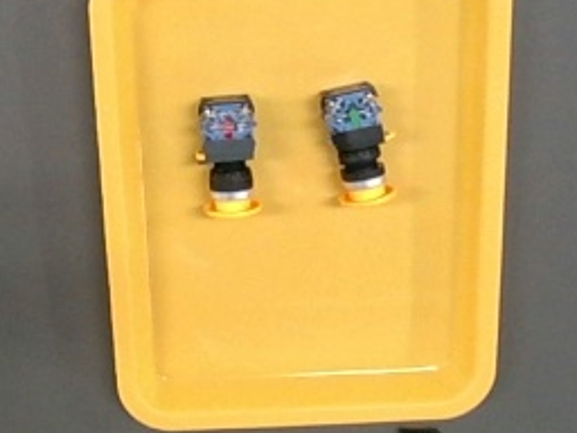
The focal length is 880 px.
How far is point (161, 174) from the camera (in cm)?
60.4
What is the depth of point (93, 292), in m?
0.628
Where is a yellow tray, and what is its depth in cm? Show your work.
Location: (316, 307)
Edges: (102, 192), (503, 176)
Span in the image = √((503 - 102)² + (192 - 176)²) = 401 px
Real span ≈ 26.6 cm
Depth = focal length × real span / span in the image = 880 × 26.6 / 401 = 58.4 cm
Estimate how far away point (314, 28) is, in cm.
57.9
